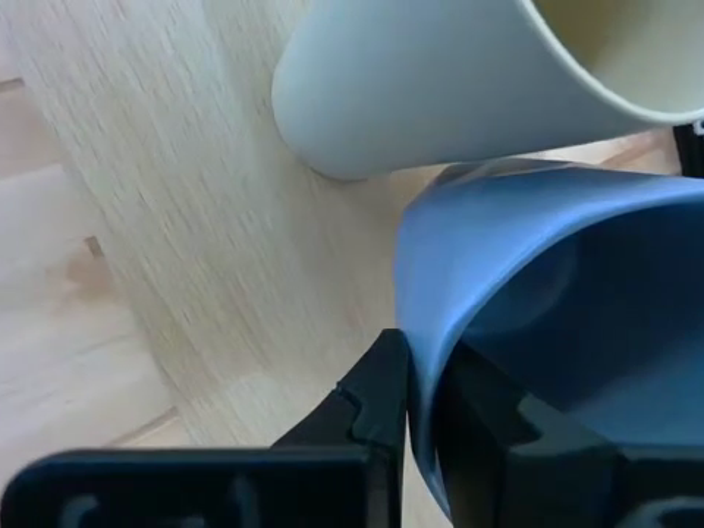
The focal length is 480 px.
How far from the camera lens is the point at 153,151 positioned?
0.540 ft

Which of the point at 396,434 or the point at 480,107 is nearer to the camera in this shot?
the point at 396,434

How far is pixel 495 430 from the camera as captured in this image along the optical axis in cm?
6.1

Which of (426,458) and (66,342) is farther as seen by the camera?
(66,342)

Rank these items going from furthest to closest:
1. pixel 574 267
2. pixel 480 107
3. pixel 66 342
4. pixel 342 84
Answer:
pixel 66 342, pixel 574 267, pixel 342 84, pixel 480 107

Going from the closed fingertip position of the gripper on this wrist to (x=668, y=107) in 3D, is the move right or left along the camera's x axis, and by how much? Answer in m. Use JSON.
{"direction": "right", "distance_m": 0.039}

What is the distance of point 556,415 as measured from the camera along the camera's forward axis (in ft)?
0.215

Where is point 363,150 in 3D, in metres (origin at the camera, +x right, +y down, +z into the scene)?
(0.003, -0.032, 0.135)

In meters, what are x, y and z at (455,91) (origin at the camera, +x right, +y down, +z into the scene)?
(0.018, -0.030, 0.082)

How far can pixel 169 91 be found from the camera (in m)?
0.166

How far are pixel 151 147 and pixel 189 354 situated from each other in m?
0.073

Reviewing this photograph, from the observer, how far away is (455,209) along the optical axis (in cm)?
12.6

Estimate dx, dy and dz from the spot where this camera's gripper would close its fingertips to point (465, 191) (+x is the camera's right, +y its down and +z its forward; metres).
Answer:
(0.018, -0.041, 0.026)

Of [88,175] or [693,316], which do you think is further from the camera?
[88,175]

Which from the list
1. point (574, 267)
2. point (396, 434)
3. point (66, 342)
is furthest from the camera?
point (66, 342)

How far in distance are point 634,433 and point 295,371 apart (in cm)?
11.6

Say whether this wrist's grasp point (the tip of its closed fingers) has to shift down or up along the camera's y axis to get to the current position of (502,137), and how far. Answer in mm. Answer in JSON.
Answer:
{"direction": "up", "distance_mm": 44}

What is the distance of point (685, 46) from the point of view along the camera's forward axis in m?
0.086

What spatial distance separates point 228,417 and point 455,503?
12.1 centimetres

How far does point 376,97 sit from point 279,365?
11.4cm

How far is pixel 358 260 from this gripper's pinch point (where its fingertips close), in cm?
8.9

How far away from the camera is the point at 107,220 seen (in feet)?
0.525

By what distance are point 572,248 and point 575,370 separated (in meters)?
0.038

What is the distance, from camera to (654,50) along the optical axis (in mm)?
91

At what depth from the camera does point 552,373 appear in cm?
14.3

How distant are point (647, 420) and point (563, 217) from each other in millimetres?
79

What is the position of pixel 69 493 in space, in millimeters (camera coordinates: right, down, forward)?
(-21, 17, 36)
